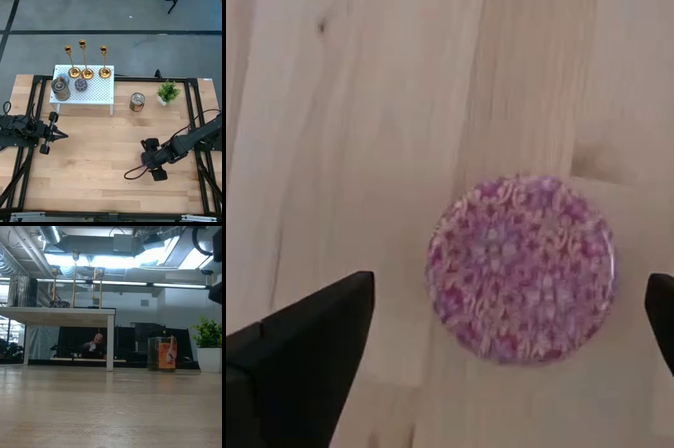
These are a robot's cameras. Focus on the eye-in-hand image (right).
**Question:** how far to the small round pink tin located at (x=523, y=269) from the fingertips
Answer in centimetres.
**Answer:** about 1.5 centimetres

